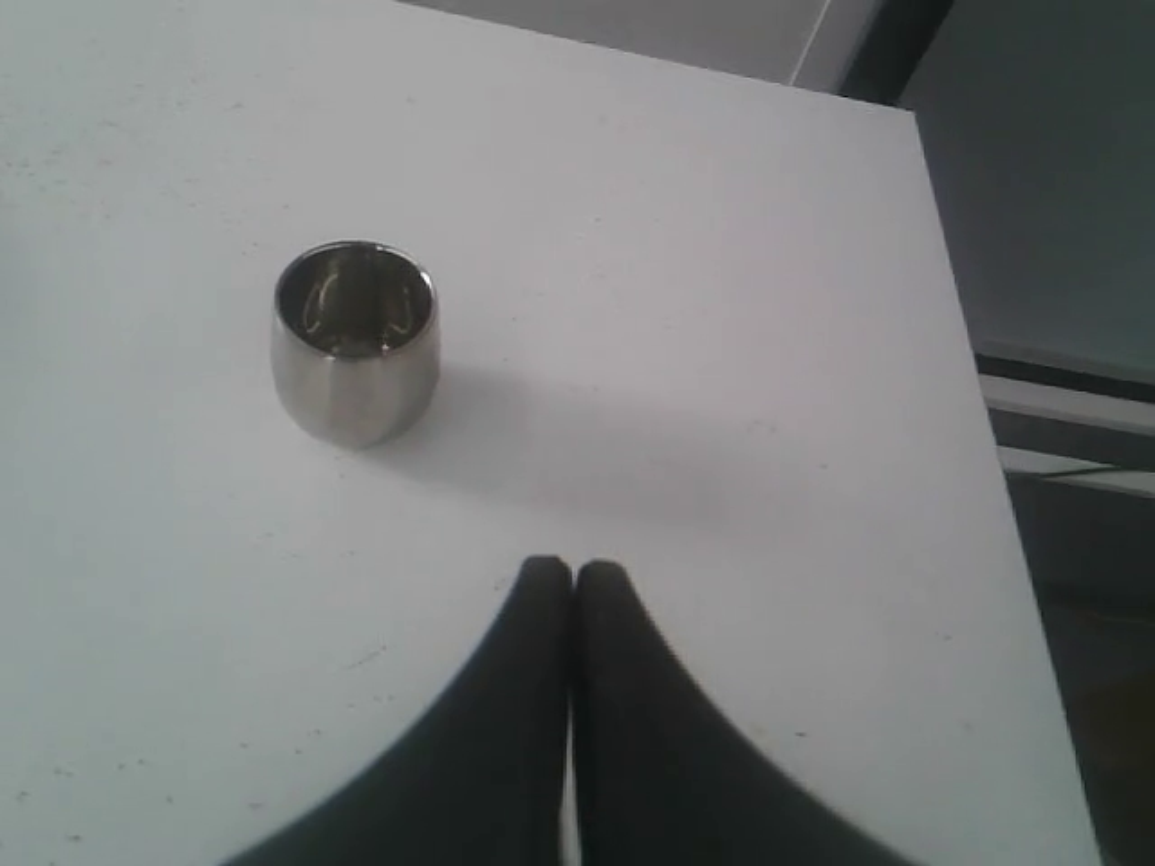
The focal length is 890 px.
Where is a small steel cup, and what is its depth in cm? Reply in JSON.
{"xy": [351, 293], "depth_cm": 40.9}
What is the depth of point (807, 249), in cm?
56.2
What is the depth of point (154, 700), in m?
0.34
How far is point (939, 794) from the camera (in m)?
0.37
